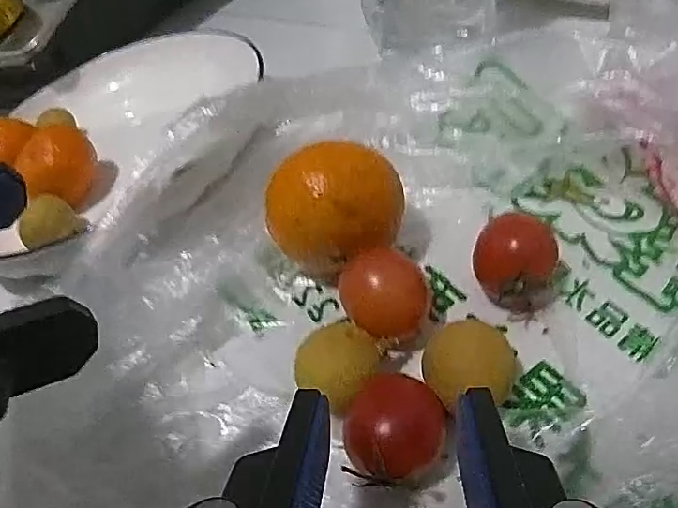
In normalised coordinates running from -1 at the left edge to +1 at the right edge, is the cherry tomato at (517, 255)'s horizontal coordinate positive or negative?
positive
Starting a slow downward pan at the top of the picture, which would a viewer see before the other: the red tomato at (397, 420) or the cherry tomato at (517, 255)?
the cherry tomato
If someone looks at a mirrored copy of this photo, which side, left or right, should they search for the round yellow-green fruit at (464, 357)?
left
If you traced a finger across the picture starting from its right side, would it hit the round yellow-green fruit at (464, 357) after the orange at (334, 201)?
no
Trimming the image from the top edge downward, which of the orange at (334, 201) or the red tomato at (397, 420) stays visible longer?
the red tomato
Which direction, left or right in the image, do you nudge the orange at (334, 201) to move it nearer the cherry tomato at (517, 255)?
right
